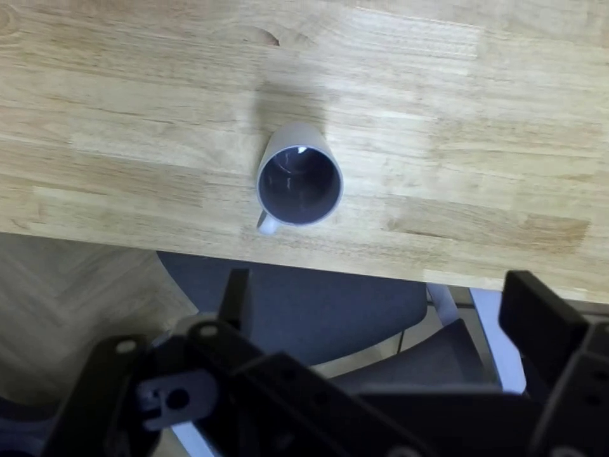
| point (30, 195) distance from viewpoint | 57.3 cm. |
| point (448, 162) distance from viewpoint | 57.7 cm. |
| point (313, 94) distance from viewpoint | 53.4 cm. |
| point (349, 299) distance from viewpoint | 93.5 cm. |
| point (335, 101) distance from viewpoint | 53.9 cm. |
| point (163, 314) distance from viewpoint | 150.1 cm. |
